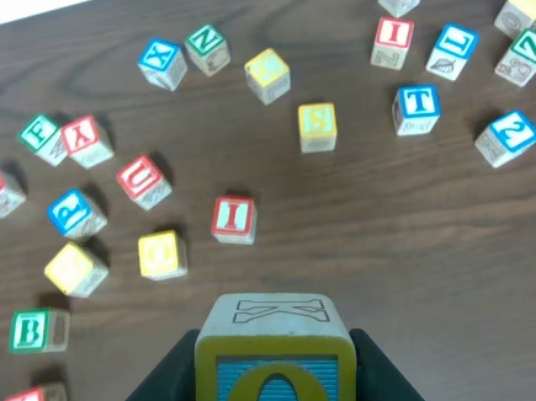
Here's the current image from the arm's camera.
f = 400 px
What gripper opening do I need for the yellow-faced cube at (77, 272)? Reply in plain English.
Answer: The span of the yellow-faced cube at (77, 272) from edge to edge is 4.2 centimetres.
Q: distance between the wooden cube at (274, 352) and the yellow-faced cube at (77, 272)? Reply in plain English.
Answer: In the real scene, the wooden cube at (274, 352) and the yellow-faced cube at (77, 272) are separated by 28.4 centimetres, point to point.
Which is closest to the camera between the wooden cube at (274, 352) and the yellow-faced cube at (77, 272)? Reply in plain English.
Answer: Between the wooden cube at (274, 352) and the yellow-faced cube at (77, 272), the one closer to the camera is the wooden cube.
